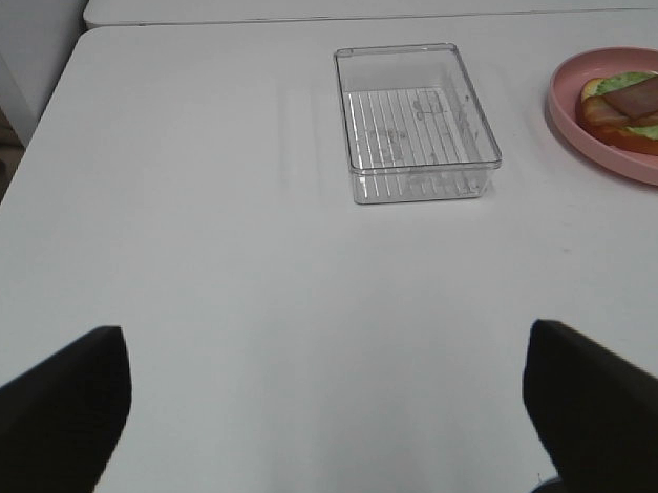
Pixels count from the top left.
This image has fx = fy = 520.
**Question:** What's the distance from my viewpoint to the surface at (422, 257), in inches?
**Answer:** Depth: 17.5 in.

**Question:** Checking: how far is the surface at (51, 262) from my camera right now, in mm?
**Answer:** Its depth is about 439 mm.

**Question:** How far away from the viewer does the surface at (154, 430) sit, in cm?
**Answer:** Approximately 35.4 cm.

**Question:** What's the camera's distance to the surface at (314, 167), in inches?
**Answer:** It's about 20.1 in away.

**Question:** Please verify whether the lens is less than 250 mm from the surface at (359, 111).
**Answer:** No.

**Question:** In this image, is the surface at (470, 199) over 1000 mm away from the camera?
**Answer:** No.

